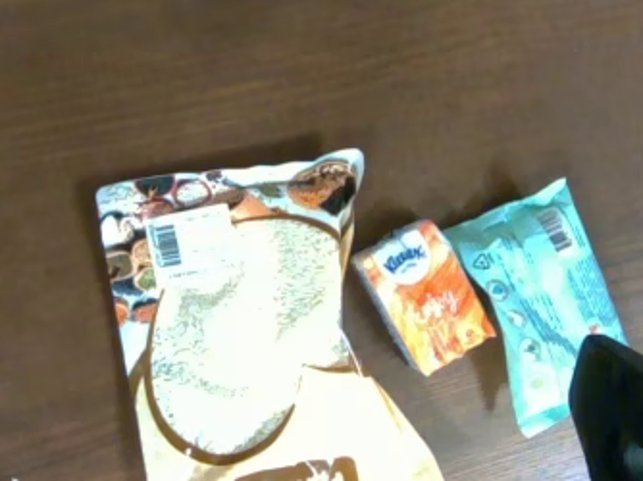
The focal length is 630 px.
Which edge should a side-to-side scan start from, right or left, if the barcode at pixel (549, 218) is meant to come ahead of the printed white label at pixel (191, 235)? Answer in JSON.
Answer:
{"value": "right"}
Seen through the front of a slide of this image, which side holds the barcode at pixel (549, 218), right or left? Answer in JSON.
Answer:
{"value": "right"}
